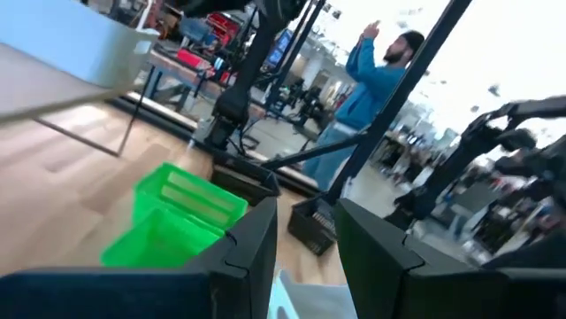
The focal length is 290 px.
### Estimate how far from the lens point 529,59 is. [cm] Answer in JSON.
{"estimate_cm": 328.2}

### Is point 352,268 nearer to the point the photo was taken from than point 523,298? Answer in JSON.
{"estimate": false}

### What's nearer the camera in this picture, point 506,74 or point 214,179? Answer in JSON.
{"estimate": "point 214,179"}

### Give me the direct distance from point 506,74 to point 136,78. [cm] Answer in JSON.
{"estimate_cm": 426.6}

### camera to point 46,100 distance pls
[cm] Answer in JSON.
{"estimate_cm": 26.4}

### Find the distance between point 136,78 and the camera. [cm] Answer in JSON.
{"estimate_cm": 43.9}

